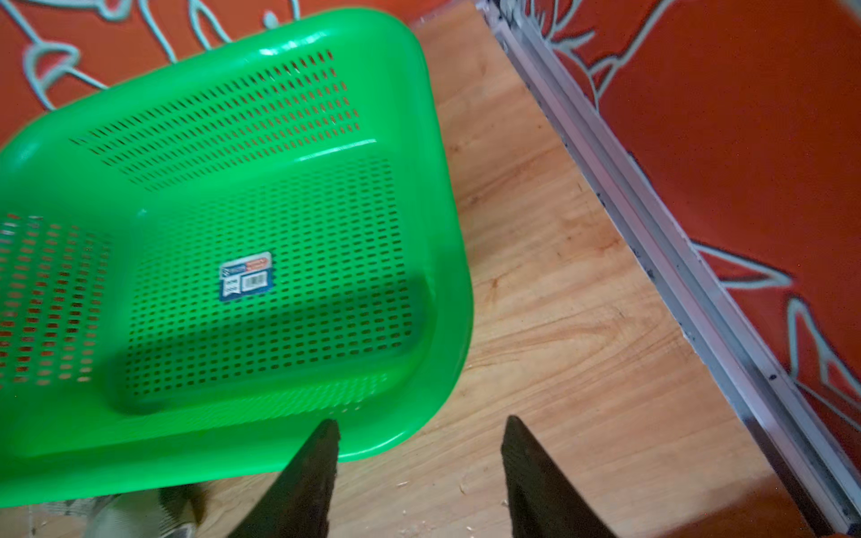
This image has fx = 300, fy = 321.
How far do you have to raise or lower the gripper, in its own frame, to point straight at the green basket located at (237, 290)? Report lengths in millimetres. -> The up/down move of the end effector in its own frame that lines it up with the green basket located at (237, 290) is 57 millimetres down.
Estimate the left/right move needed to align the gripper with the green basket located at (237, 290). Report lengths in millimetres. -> I need to move sideways to line up with the green basket located at (237, 290), and the move is 171 millimetres to the left.
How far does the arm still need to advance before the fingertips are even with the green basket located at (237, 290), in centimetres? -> Only counting the approach direction, the green basket located at (237, 290) is forward of the fingertip plane by 17.4 centimetres.
